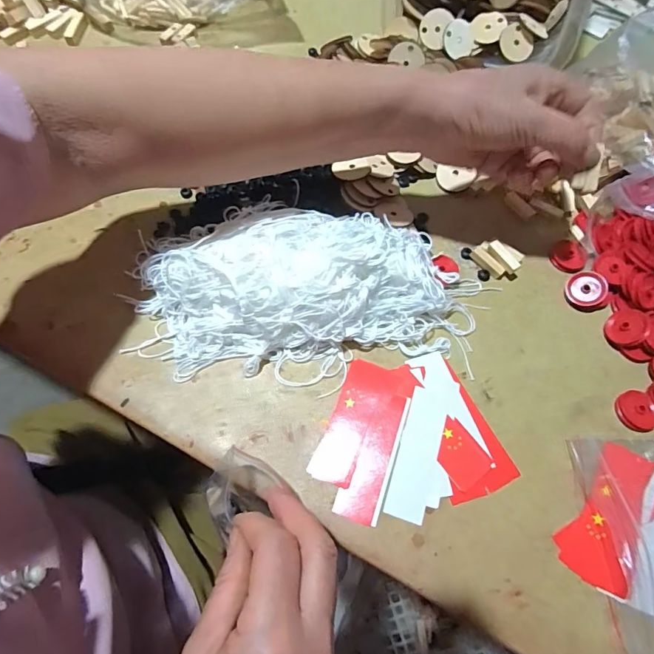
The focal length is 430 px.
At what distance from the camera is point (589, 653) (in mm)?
254

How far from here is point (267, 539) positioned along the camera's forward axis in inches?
8.39

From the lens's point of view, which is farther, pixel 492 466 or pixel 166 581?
pixel 166 581

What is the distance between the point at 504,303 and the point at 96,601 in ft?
1.22

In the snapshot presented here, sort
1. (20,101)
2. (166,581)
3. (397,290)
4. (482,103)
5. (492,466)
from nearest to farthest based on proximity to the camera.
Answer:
(20,101)
(482,103)
(492,466)
(397,290)
(166,581)

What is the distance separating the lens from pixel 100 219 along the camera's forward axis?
1.229 feet

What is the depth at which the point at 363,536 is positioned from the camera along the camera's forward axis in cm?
27.9

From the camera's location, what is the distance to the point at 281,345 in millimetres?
323

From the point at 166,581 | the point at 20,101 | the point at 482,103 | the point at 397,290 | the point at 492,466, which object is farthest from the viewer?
the point at 166,581

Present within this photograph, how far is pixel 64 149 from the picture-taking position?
245 mm

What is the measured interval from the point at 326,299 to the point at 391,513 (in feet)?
0.49

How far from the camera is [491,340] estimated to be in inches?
13.32

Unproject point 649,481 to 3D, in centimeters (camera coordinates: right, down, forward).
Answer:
(21.6, 10.4, 28.8)

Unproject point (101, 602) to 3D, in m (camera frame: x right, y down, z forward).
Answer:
(-0.153, 0.188, 0.294)

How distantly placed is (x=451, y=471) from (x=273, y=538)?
0.14 metres

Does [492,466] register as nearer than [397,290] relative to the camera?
Yes

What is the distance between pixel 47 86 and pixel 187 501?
16.47 inches

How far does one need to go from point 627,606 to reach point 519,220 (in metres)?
0.29

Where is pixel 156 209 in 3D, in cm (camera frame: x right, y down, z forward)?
(-15.2, -10.4, 38.0)

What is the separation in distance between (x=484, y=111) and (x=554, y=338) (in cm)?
18.0

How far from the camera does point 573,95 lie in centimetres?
28.9

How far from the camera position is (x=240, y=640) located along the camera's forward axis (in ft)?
0.60

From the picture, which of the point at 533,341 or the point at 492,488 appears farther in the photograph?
the point at 533,341
